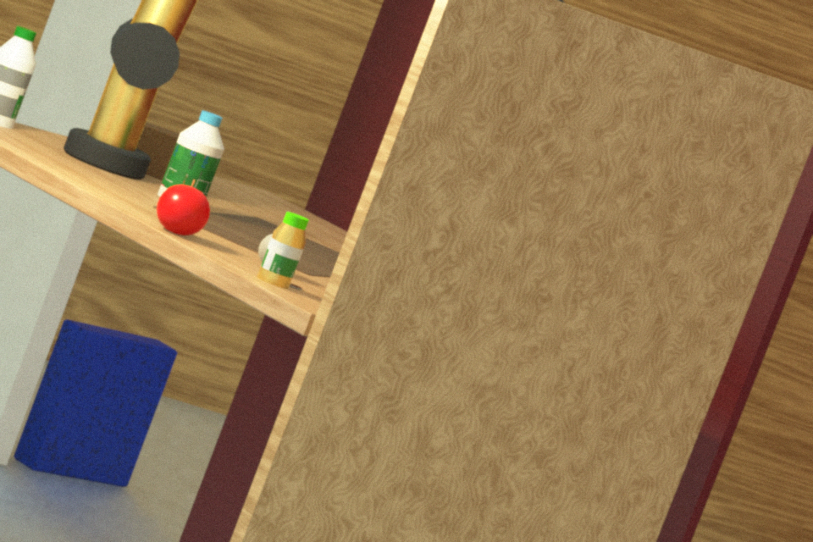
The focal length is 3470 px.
Given the surface at (x=164, y=200) and the surface at (x=19, y=417), return the one farther from the camera. surface at (x=19, y=417)
Give the depth of the bottle at (x=15, y=74) relative to the camera. Answer in m. A rough figure will do. 4.9
how far away is the surface at (x=177, y=51) from the camera in this shot
Answer in m. A rough figure will do. 4.9
Find the distance between the surface at (x=71, y=136) and the camera. Answer in m. A rough figure will do. 4.9
How far does the surface at (x=177, y=51) sit from the surface at (x=187, y=177)? Answer in m. A rough figure will do. 0.2
please estimate depth for the surface at (x=187, y=177)
Answer in m. A rough figure will do. 4.8
Camera-to-surface at (x=653, y=134) range? Answer in m. A rough figure will do. 4.5
The surface at (x=108, y=152) is how far from the camera? Answer in m. A rough figure will do. 4.9
